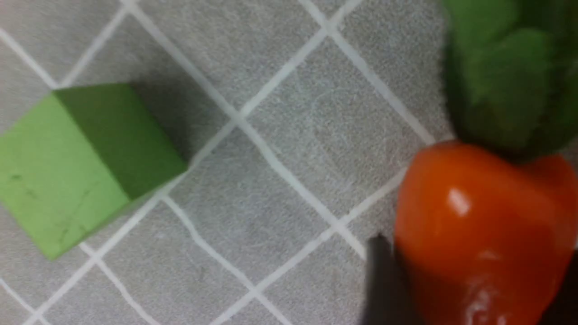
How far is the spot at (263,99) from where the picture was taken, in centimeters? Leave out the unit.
13.4
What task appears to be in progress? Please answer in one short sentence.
The gripper appears to be grasping a shiny red-orange object with green leaf-like parts.
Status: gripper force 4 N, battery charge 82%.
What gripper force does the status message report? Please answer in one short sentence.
The reported gripper force is 4 N.
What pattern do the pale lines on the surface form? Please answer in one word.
Grid
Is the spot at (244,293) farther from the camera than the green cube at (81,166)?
yes
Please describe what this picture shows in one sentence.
The picture shows a green cube on a grey surface marked with white lines, with a glossy red-orange object with green leaf-like parts on the right, next to dark gripper fingers.
